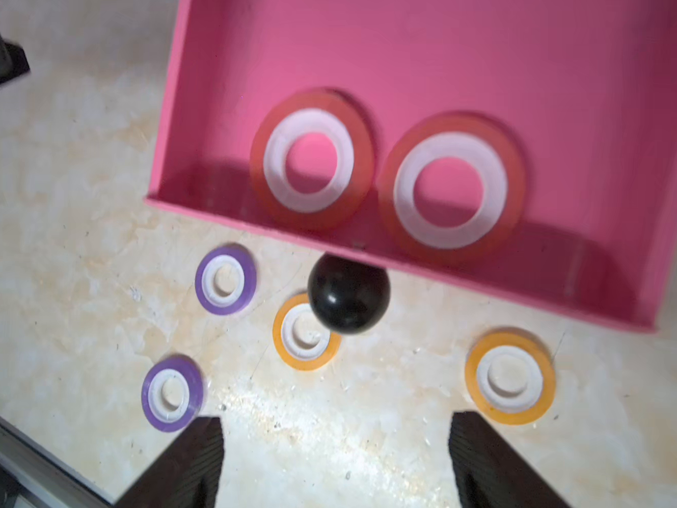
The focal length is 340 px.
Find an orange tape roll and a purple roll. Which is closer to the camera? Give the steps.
Orange tape roll: at (316, 110), depth ≈ 14.8 cm
Purple roll: at (221, 303), depth ≈ 29.4 cm
Compare the depths: 14.8 < 29.4
Answer: orange tape roll
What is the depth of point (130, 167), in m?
0.346
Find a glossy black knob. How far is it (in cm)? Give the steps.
Location: (347, 284)
Opposite edges: (307, 286), (386, 307)
Apparent size = √((386 − 307)² + (307 − 286)²) = 82 px
Physical size ≈ 3.1 cm
Depth = focal length × physical size / apparent size = 340 × 3.1 / 82 = 12.9 cm
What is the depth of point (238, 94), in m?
0.160
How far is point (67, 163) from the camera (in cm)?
36.7
